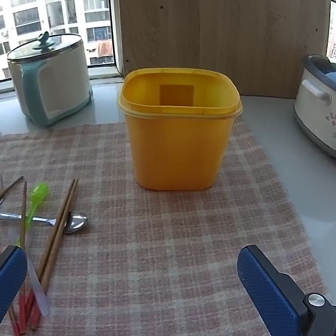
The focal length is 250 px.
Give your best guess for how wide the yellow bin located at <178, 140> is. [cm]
12.1 centimeters
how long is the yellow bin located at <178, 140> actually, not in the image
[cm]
17.4 centimeters
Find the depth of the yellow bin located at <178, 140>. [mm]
279 millimeters
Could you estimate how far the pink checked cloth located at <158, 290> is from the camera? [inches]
10.0 inches
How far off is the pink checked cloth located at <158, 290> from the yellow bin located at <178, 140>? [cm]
17.1 centimeters
